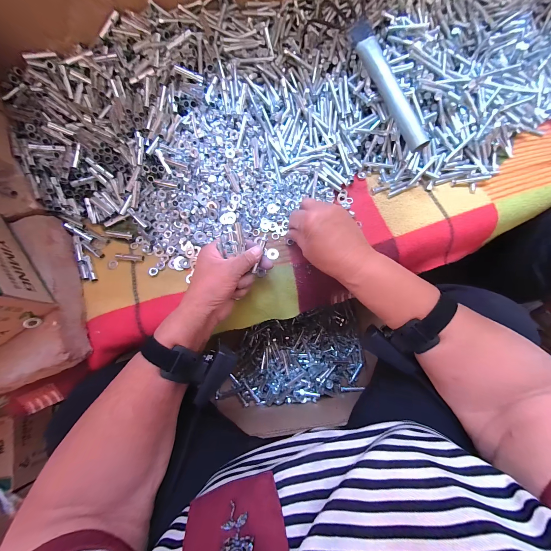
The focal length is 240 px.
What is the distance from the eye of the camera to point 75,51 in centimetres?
38.8

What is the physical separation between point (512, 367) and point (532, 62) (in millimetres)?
536

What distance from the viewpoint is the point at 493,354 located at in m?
0.243

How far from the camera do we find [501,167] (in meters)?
0.409

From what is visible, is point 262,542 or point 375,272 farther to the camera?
point 375,272

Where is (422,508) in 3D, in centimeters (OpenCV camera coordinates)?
(11.6, 18.4, 18.6)

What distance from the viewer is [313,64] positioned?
1.341ft

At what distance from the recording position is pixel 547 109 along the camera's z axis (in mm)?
425

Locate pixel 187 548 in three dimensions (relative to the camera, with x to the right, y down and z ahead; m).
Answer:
(-0.072, 0.224, 0.193)

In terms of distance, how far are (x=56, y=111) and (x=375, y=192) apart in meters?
0.532

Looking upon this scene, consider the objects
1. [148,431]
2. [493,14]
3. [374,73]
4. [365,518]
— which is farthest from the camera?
[493,14]

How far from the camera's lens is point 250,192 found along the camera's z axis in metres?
0.375

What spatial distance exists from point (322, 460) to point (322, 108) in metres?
0.501

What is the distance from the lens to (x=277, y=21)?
1.332 ft

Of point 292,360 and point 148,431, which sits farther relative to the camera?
point 292,360

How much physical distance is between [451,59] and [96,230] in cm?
68.9

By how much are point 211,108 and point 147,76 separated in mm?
128

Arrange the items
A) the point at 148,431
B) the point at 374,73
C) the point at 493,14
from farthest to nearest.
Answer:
the point at 493,14
the point at 374,73
the point at 148,431

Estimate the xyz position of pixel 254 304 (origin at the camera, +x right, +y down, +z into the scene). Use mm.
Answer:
(-33, 45, 370)

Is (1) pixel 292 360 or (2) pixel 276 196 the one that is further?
(1) pixel 292 360

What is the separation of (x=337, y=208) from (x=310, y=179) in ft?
0.401

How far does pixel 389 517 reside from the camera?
188mm

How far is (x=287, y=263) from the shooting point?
368 mm
